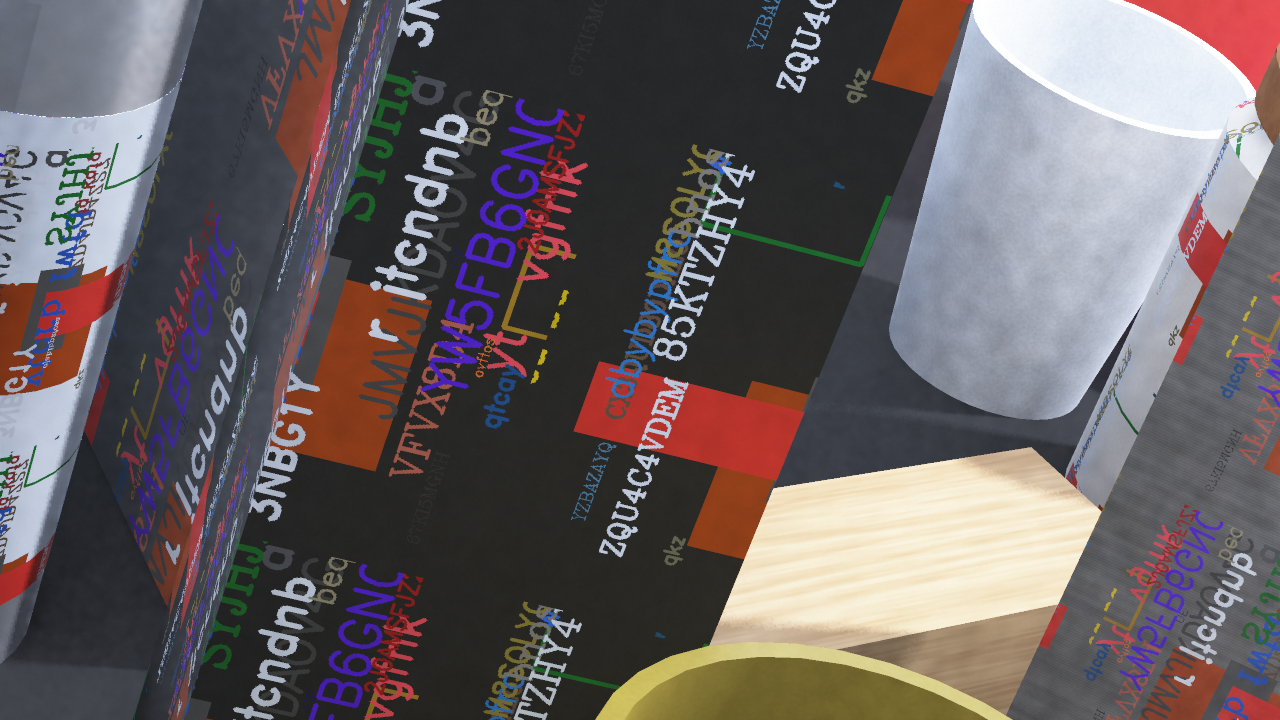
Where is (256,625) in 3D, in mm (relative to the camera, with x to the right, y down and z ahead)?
(-52, 36, 453)

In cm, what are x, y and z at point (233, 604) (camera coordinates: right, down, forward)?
(-5.5, 3.3, 45.1)

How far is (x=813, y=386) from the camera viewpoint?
43.8 centimetres

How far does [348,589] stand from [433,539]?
0.014 m

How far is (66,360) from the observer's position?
1.729ft

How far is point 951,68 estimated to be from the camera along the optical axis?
0.900m

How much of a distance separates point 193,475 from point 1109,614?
159 millimetres

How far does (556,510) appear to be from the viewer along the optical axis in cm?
44.6

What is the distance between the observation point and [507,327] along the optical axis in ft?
1.413

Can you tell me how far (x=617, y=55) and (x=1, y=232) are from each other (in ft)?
0.435

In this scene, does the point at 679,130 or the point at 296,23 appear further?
the point at 296,23

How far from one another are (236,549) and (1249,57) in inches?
16.41

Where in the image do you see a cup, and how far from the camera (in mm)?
(1054, 196), 711 mm

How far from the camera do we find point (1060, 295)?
72.5cm

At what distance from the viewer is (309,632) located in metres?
0.454

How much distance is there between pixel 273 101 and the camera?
0.555 m

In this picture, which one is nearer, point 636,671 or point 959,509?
point 636,671
